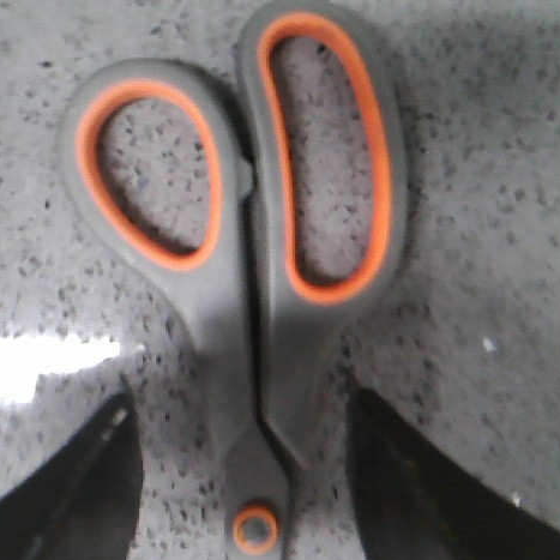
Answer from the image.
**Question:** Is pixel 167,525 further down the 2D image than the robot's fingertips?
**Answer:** yes

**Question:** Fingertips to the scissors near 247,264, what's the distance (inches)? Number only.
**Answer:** 1.5

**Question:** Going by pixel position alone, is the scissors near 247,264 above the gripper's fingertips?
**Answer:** yes

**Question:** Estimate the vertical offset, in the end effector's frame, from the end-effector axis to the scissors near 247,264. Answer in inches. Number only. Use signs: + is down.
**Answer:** -1.0

